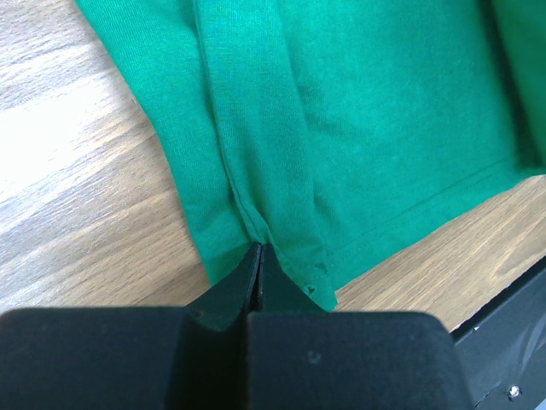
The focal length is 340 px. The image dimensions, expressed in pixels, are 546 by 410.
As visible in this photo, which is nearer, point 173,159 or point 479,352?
point 173,159

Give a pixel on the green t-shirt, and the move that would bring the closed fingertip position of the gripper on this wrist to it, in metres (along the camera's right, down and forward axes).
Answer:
[340, 111], offset (0.036, -0.062, 0.000)

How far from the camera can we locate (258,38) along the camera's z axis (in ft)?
0.405

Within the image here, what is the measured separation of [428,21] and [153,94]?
0.133 m

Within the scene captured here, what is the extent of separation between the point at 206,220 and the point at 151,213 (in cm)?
2.2

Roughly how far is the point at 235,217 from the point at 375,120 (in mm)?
81

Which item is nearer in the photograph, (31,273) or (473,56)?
(31,273)

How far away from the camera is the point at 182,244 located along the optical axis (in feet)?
0.459

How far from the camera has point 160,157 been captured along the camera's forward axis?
5.10 inches

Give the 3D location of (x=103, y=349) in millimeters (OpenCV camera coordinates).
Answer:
(-16, 13, 31)

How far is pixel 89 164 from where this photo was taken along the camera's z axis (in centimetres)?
12.1

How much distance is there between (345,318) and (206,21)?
0.118 meters

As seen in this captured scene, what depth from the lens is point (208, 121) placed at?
128 mm

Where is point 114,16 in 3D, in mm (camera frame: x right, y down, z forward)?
(-53, -64, 109)

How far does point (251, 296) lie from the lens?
0.090 m

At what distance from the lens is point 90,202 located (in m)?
0.123

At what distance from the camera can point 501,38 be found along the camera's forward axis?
0.179 meters
